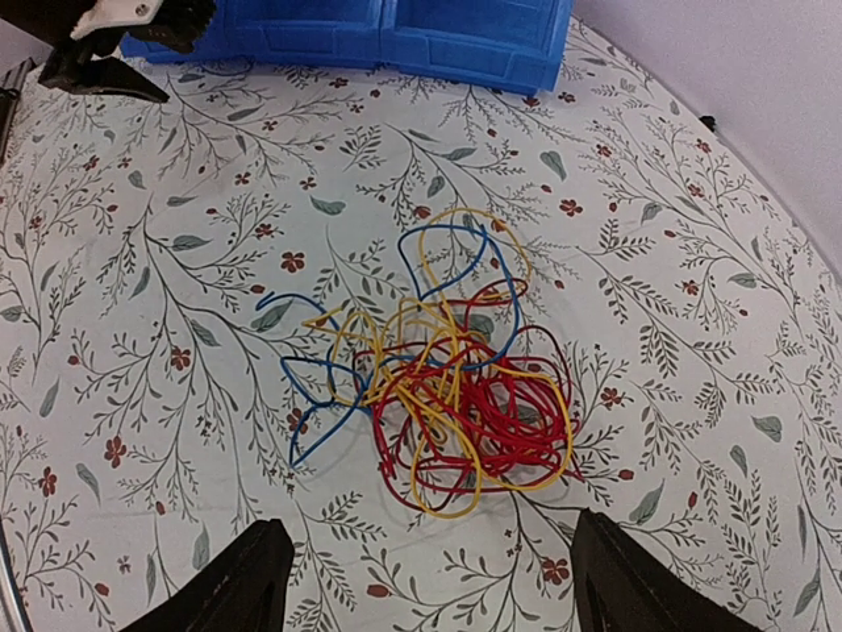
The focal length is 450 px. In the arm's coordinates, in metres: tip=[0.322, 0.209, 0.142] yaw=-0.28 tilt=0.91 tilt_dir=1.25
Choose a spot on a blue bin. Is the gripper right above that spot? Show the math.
Blue bin: at (504, 45)
Where the gripper would land: (414, 531)
Error right in the image: about 0.073 m
Error up in the image: about 0.342 m
Image right, in the arm's axes = (cos(yaw), sin(yaw)) = (cos(-0.28), sin(-0.28)) = (0.961, -0.276)
Image up, in the arm's axes = (-sin(yaw), cos(yaw)) = (0.276, 0.961)
Move = error right * image right + error up * image up = 0.073 * (0.961, -0.276) + 0.342 * (0.276, 0.961) = (0.165, 0.309) m
Target = tip + move = (0.322, 0.209) + (0.165, 0.309) = (0.487, 0.518) m
Length of the move = sqrt(0.165^2 + 0.309^2) = 0.350 m
Lined up (within 0.02 m)? 0.350 >= 0.02, so no
